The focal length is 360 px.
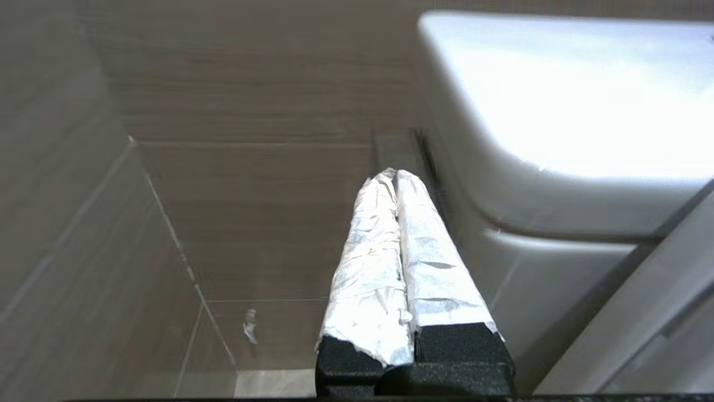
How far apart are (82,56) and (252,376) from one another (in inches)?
26.93

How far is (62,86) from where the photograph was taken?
0.267 metres

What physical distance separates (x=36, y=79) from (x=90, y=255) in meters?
0.142

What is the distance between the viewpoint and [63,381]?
27.2 cm

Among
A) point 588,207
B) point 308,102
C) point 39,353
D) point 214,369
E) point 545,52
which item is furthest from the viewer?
point 214,369

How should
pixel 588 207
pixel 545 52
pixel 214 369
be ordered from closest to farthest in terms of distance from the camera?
pixel 588 207 < pixel 545 52 < pixel 214 369

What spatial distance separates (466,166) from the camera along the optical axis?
0.146 meters

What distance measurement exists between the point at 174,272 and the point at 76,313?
19.0cm

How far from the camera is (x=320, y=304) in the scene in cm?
61.1

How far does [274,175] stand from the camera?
41.8 centimetres

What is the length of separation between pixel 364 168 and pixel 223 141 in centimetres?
15.7

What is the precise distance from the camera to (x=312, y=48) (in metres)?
0.316

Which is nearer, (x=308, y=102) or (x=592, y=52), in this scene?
(x=592, y=52)

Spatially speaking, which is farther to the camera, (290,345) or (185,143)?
(290,345)

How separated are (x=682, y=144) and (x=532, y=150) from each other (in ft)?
0.179

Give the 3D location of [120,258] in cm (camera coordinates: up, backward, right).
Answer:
(-5.0, -35.1, -23.1)

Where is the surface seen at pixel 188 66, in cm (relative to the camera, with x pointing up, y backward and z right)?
(12.4, -31.6, -14.9)

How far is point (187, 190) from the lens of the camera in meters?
0.420

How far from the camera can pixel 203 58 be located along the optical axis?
313 mm

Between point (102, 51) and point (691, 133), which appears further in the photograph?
point (102, 51)

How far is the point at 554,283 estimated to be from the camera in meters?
0.150

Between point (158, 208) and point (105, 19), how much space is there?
215mm

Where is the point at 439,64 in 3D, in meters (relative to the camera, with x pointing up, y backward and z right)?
(0.070, -0.178, 0.041)
